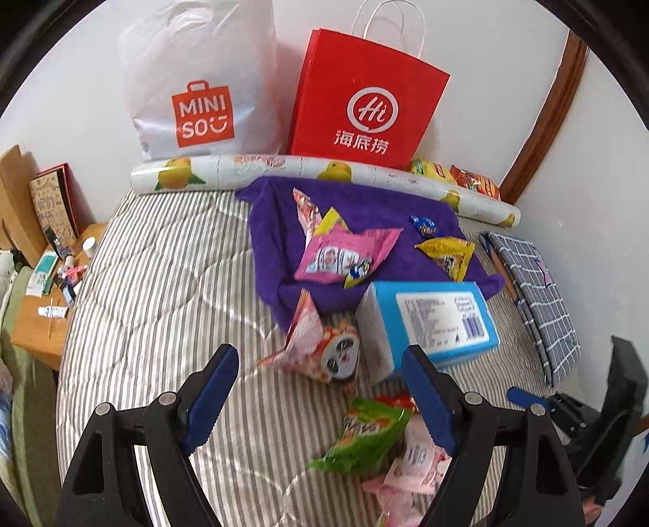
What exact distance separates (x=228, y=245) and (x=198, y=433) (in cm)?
26.5

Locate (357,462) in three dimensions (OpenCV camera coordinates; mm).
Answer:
(28, 136, 151)

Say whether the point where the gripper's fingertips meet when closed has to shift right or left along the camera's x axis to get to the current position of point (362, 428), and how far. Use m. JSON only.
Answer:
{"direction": "right", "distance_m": 0.033}

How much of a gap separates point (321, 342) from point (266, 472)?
0.127 metres

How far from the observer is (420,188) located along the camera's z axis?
409 mm

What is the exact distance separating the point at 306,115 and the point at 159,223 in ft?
0.896

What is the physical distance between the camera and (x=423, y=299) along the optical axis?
23.5 cm

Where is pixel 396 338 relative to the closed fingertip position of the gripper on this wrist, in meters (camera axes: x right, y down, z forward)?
(0.066, 0.014, 0.075)

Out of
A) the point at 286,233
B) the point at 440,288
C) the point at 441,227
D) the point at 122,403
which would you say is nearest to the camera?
the point at 122,403

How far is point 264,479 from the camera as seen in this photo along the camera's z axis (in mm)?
159

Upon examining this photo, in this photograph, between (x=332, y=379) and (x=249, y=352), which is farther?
(x=249, y=352)

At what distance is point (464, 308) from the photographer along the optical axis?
0.797 ft

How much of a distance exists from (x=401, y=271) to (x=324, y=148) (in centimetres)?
24.4

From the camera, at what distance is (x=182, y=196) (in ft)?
1.091

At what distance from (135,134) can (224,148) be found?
269 millimetres

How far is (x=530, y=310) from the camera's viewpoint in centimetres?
33.4

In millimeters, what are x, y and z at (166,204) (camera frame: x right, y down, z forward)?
(-235, -119, 317)

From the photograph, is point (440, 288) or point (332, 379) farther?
point (440, 288)

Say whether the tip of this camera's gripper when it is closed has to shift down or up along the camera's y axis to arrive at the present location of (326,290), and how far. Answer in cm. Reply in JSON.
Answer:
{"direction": "up", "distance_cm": 2.6}

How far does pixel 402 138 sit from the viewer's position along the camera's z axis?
372mm

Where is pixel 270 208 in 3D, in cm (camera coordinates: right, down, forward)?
(-6.3, -9.3, 30.1)

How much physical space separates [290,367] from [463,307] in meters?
0.193

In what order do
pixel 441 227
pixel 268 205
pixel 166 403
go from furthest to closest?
1. pixel 441 227
2. pixel 268 205
3. pixel 166 403

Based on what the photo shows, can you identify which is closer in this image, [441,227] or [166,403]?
[166,403]

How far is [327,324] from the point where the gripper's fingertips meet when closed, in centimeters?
13.3

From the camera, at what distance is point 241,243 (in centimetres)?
30.4

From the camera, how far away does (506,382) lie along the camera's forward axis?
0.263m
